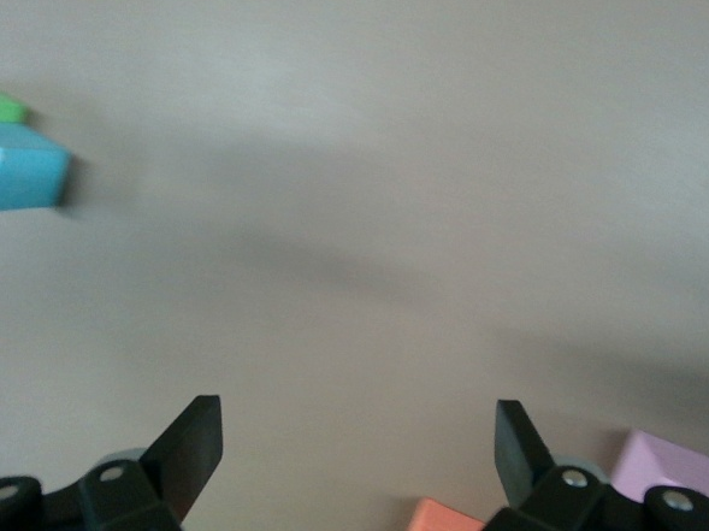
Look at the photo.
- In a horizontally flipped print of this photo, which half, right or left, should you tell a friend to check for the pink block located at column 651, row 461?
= left
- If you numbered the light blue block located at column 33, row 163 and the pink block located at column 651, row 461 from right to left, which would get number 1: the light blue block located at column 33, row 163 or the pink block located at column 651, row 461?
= the pink block
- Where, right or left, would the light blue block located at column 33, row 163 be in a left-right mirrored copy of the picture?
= right
